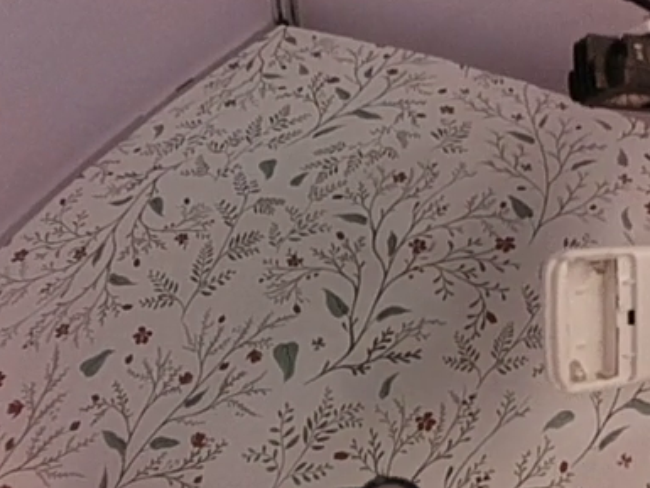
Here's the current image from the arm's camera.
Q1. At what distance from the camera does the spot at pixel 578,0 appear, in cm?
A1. 59.2 centimetres

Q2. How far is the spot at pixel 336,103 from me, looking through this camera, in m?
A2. 0.649 metres

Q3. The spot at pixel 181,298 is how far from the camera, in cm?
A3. 47.6 centimetres

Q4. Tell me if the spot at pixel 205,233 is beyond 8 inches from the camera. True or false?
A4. true

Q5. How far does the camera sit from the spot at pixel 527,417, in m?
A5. 0.368 metres

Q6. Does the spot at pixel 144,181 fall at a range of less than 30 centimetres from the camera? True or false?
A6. false

